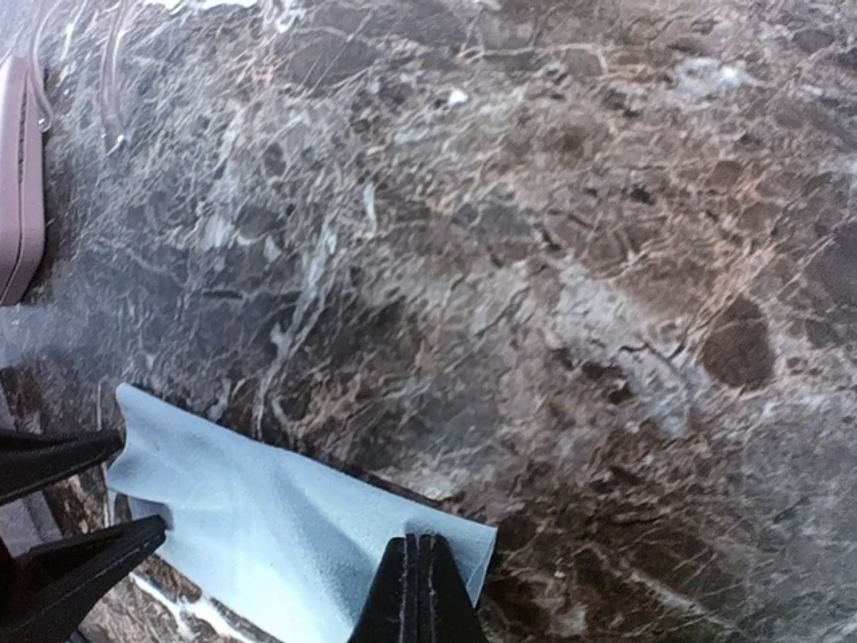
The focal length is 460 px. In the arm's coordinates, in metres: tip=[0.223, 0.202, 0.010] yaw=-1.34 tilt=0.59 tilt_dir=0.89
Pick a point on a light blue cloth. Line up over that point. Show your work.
Light blue cloth: at (281, 536)
Going straight down, the gripper lands at: (425, 547)
Error right in the picture ≈ -0.041 m
Error up in the picture ≈ -0.006 m, ignoring height (the point only appears above the landing spot because of the viewpoint)
Picture right, in the arm's axes = (cos(yaw), sin(yaw)) = (cos(-1.34), sin(-1.34)) = (0.229, -0.973)
Picture up, in the arm's axes = (-sin(yaw), cos(yaw)) = (0.973, 0.229)
Move = error right * picture right + error up * picture up = -0.041 * (0.229, -0.973) + (-0.006) * (0.973, 0.229) = (-0.015, 0.039) m
Target = tip + move = (0.223, 0.202) + (-0.015, 0.039) = (0.208, 0.241) m
Distance to move = sqrt((-0.015)^2 + 0.039^2) = 0.042 m
Already lined up (within 0.02 m)? 0.042 >= 0.02, so no
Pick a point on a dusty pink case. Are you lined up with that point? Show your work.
Dusty pink case: at (28, 174)
Going straight down, the gripper lands at: (425, 547)
Error right in the picture ≈ -0.225 m
Error up in the picture ≈ 0.133 m
Picture right, in the arm's axes = (cos(yaw), sin(yaw)) = (cos(-1.34), sin(-1.34)) = (0.229, -0.973)
Picture up, in the arm's axes = (-sin(yaw), cos(yaw)) = (0.973, 0.229)
Move = error right * picture right + error up * picture up = -0.225 * (0.229, -0.973) + 0.133 * (0.973, 0.229) = (0.078, 0.249) m
Target = tip + move = (0.223, 0.202) + (0.078, 0.249) = (0.301, 0.451) m
Distance to move = sqrt(0.078^2 + 0.249^2) = 0.261 m
Lined up (within 0.02 m)? 0.261 >= 0.02, so no
